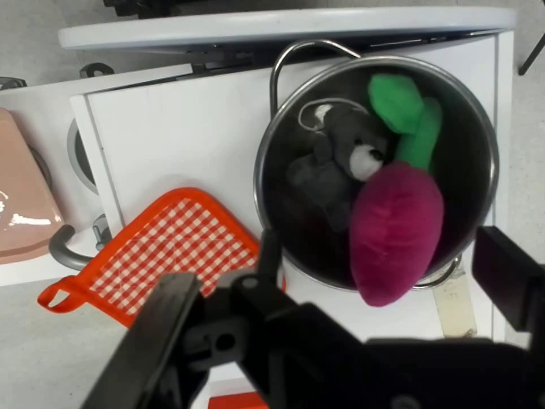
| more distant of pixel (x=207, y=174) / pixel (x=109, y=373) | pixel (x=207, y=174) |
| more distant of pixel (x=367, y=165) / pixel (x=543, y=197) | pixel (x=543, y=197) |
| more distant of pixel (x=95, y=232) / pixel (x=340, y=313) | pixel (x=95, y=232) |
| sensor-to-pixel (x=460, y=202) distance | 21.5 cm |
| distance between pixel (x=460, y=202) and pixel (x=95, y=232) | 58.1 cm |
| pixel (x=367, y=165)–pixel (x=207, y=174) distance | 10.0 cm |
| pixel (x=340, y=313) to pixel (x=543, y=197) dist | 105.2 cm |
